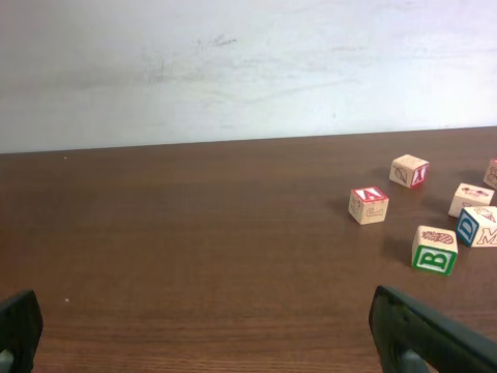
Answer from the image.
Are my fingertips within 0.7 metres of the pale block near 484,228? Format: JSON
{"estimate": true}
